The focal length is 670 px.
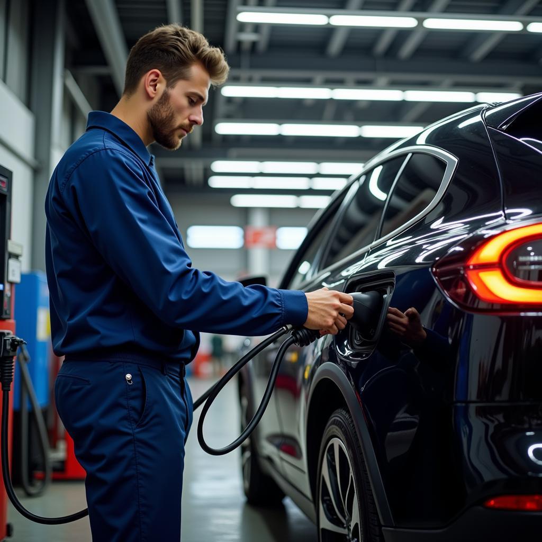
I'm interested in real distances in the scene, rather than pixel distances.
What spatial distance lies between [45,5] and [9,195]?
19.4ft

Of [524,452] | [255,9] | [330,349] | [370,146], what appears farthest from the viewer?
[370,146]

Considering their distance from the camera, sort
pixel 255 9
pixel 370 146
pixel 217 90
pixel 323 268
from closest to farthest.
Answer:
pixel 323 268 < pixel 255 9 < pixel 217 90 < pixel 370 146

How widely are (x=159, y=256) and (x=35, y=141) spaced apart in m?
7.13

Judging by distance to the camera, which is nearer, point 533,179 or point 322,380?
point 533,179

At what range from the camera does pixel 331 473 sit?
6.96ft

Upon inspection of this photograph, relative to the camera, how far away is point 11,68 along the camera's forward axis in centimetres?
755

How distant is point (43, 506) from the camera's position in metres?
4.33

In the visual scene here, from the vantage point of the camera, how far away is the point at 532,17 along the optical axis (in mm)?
7285

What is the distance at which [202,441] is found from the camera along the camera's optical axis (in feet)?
6.62

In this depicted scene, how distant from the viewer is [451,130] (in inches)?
76.9

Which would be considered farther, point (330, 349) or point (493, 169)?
point (330, 349)

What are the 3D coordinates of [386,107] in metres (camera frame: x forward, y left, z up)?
(14.36, -2.49, 3.51)

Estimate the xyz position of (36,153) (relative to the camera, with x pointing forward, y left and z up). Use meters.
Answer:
(8.02, 2.82, 1.42)

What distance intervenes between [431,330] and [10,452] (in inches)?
131

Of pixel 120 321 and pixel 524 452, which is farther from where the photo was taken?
pixel 120 321

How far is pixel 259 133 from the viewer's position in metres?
11.3

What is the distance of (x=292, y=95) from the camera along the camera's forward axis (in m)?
9.20

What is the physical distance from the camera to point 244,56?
10.2m

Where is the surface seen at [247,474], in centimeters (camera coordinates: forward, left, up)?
(413, 15, -126)

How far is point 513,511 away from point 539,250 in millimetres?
552

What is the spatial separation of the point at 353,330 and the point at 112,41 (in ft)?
24.9

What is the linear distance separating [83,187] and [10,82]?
6729 mm
